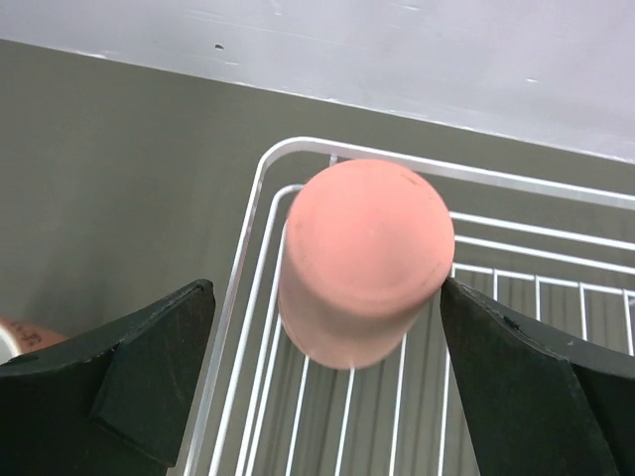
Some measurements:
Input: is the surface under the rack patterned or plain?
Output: it looks plain, with no obvious pattern.
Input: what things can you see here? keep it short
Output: a pink cup, a white wire rack, black gripper fingers, part of another pinkish object, a grey surface and a white edge
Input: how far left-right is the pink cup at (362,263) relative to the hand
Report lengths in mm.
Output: 12 millimetres to the right
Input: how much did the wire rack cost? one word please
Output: unknown
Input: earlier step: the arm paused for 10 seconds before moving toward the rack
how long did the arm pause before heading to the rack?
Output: it paused for 10 seconds.
